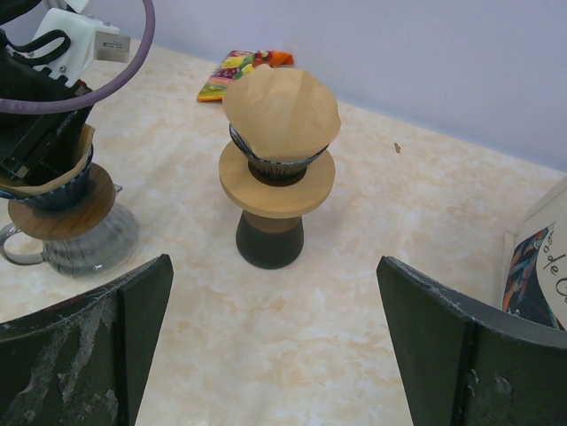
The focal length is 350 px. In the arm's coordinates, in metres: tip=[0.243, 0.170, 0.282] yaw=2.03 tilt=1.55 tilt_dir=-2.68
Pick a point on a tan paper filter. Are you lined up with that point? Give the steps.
Tan paper filter: pixel (282, 111)
Spot straight below the gripper: (259, 398)
Offset right in the image ≈ 0.006 m
Offset up in the image ≈ 0.182 m
Image right, in the arm's axes = (cos(yaw), sin(yaw)) = (cos(2.03), sin(2.03)) = (-0.443, 0.896)
Image up, in the arm's axes = (-sin(yaw), cos(yaw)) = (-0.896, -0.443)
Move = offset right · image right + offset up · image up = 0.006 · (-0.443, 0.896) + 0.182 · (-0.896, -0.443) = (-0.166, -0.075) m
New position = tip + move = (0.243, 0.170) + (-0.166, -0.075) = (0.077, 0.095) m
Length of the move = √((-0.166)² + (-0.075)²) = 0.182 m
Lined up (within 0.02 m)? 0.182 ≥ 0.02, so no
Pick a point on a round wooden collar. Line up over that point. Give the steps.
Round wooden collar: pixel (67, 224)
Spot straight below the gripper: (259, 398)
Offset right in the image ≈ -0.199 m
Offset up in the image ≈ 0.130 m
Image right, in the arm's axes = (cos(yaw), sin(yaw)) = (cos(2.03), sin(2.03)) = (-0.443, 0.896)
Image up, in the arm's axes = (-sin(yaw), cos(yaw)) = (-0.896, -0.443)
Move = offset right · image right + offset up · image up = -0.199 · (-0.443, 0.896) + 0.130 · (-0.896, -0.443) = (-0.028, -0.236) m
New position = tip + move = (0.243, 0.170) + (-0.028, -0.236) = (0.215, -0.066) m
Length of the move = √((-0.028)² + (-0.236)²) = 0.238 m
Lined up before moving (within 0.02 m)? 0.238 ≥ 0.02, so no
